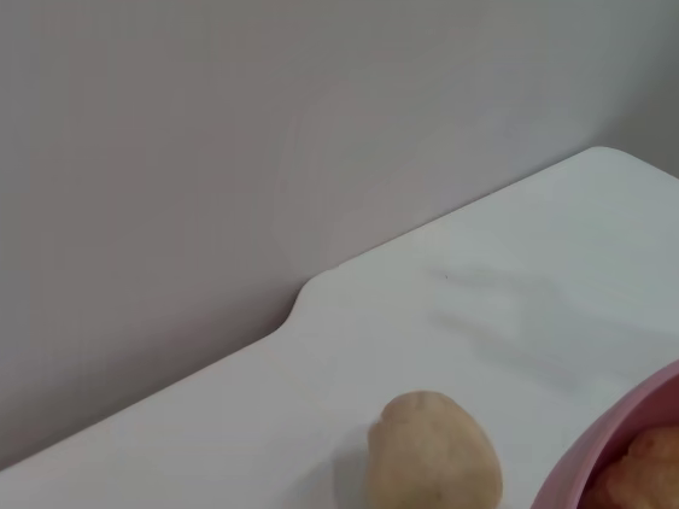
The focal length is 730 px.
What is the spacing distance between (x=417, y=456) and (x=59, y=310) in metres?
0.17

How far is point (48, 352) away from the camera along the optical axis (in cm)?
32.9

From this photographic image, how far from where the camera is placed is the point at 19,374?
1.063ft

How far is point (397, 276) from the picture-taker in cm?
47.1

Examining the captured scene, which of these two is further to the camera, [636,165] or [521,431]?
[636,165]

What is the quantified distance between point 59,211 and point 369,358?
18.7cm

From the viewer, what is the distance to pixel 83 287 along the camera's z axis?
0.32 metres

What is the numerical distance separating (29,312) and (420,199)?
274 millimetres

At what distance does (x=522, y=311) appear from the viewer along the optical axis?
1.523ft

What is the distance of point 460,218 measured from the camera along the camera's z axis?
21.31 inches

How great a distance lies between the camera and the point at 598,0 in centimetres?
53.0

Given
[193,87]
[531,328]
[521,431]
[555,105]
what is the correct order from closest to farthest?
[193,87]
[521,431]
[531,328]
[555,105]

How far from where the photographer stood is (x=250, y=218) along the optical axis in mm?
380

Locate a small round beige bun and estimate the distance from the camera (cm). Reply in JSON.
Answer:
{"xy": [434, 463], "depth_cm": 29.5}

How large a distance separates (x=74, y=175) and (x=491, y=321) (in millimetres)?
266

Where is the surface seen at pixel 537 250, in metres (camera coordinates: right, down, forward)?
(0.140, -0.003, 0.524)

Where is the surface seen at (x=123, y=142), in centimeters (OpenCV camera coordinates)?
(-8.7, -4.5, 29.6)

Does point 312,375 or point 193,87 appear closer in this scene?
point 193,87
